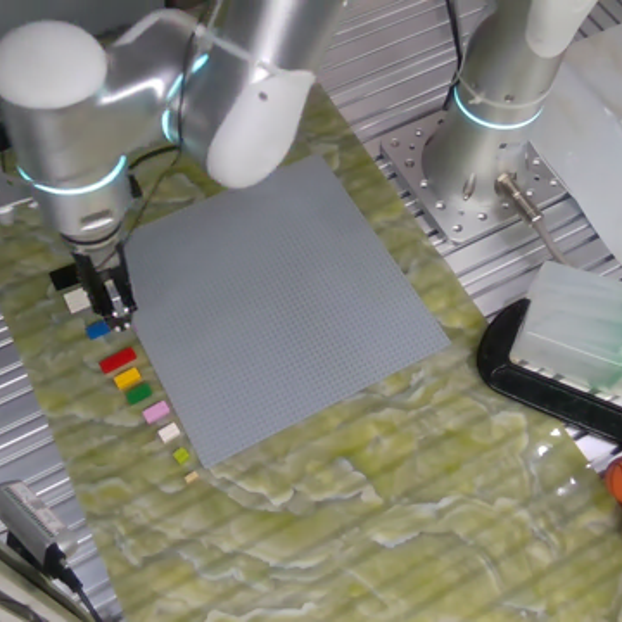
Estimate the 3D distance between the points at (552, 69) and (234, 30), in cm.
51.8
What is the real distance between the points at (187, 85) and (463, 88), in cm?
50.6
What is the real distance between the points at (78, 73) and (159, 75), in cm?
7.6
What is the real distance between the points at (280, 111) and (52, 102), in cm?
18.7
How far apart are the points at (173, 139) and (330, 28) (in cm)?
17.4
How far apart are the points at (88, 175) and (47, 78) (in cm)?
12.2
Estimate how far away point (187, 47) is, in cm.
69.6
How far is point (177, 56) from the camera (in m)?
0.688
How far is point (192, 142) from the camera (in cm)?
69.8
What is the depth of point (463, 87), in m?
1.068
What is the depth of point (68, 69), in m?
0.622
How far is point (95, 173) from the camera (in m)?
0.731
